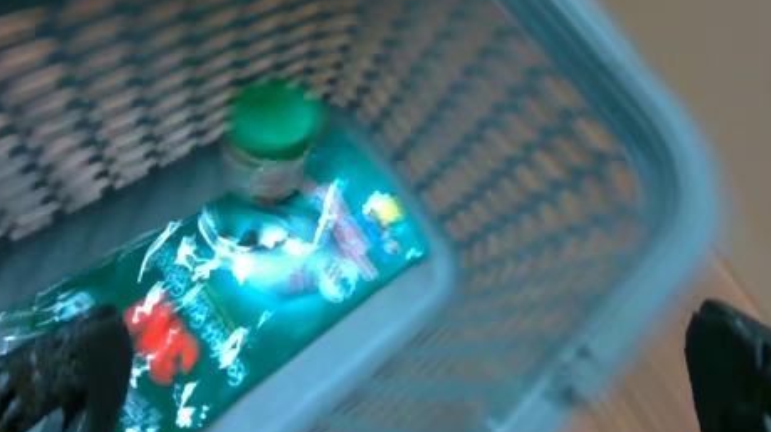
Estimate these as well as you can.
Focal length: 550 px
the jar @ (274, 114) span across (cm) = 6
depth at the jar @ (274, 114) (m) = 0.38
